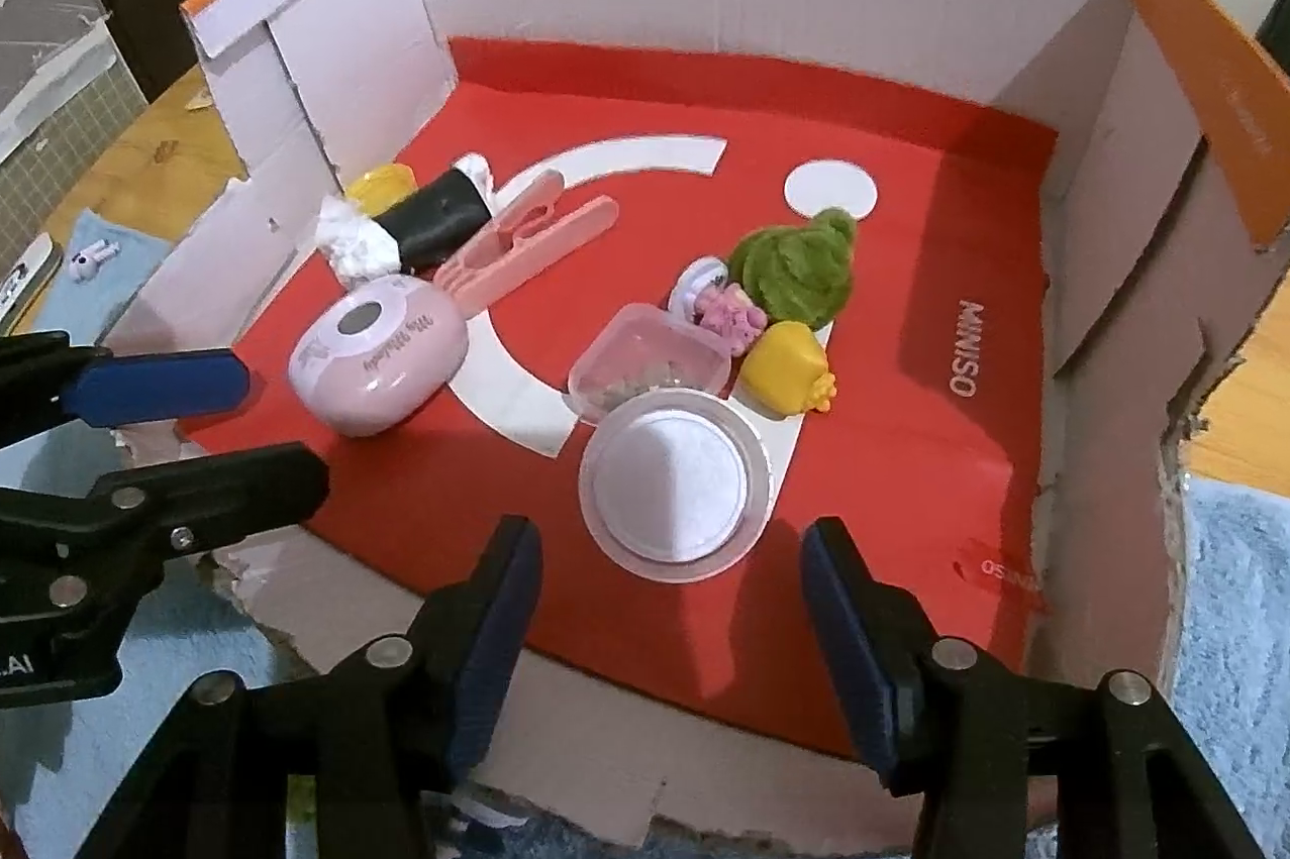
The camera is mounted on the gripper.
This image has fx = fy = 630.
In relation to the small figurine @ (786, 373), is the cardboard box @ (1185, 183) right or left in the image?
right

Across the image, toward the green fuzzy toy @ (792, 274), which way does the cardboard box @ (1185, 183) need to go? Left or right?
left

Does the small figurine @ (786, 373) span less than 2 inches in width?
yes

